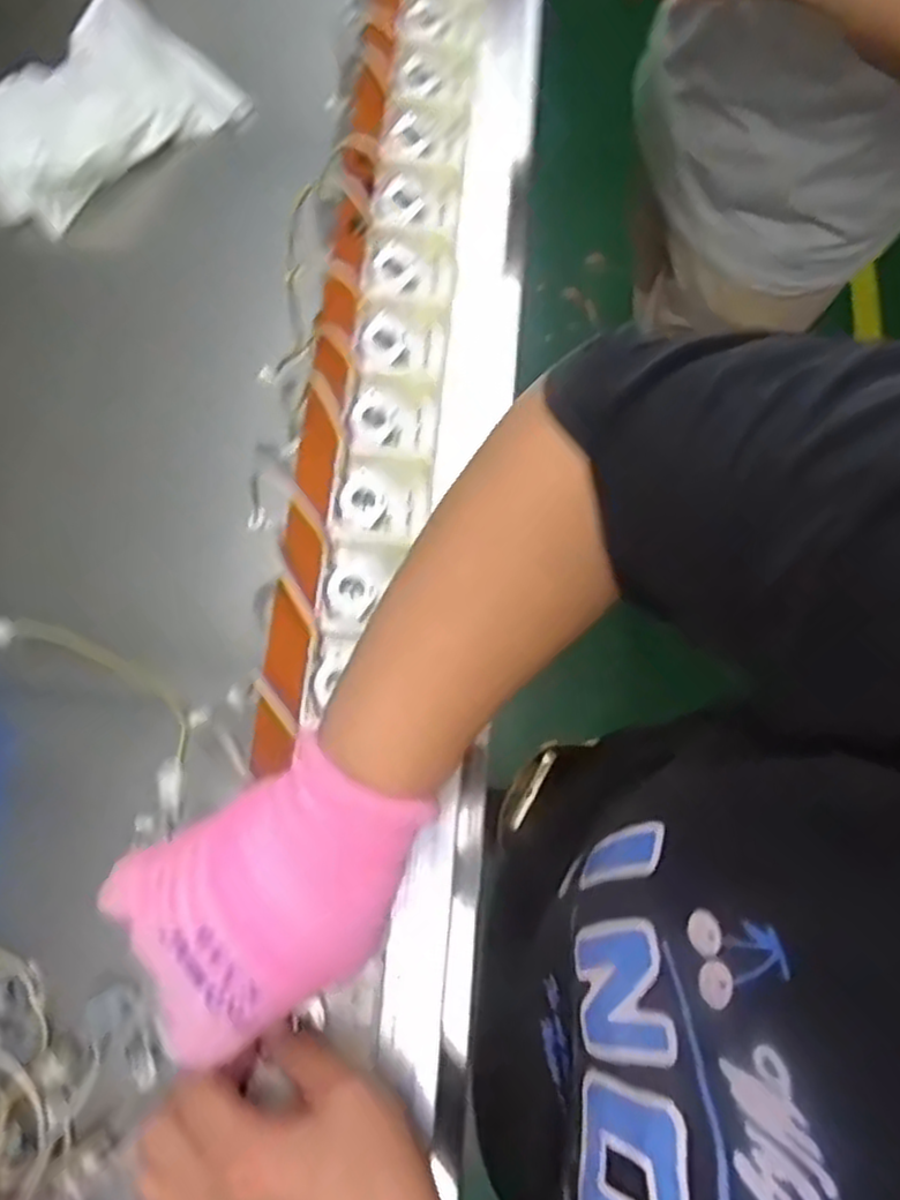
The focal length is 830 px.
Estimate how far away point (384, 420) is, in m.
0.460
